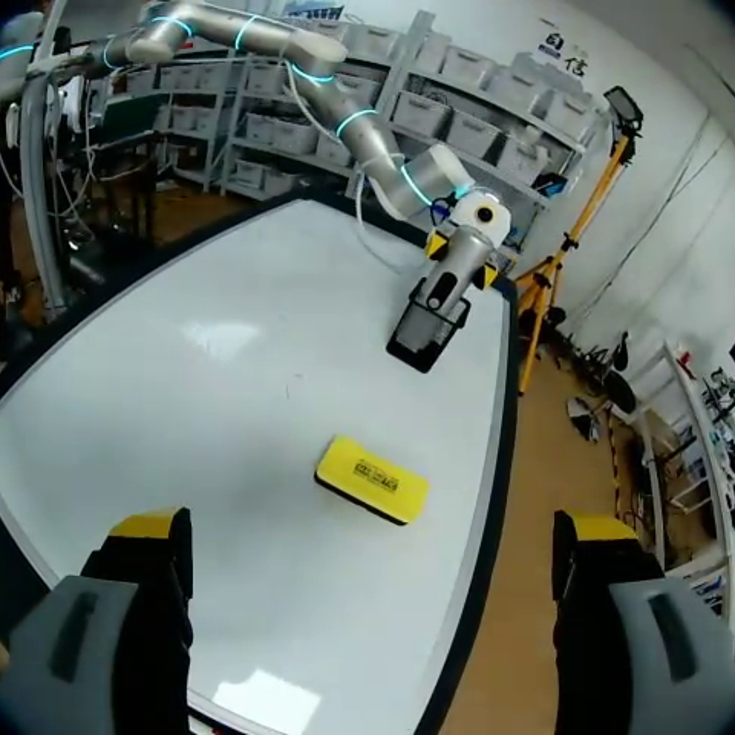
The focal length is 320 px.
[INFO] object length the yellow eraser: 111 mm
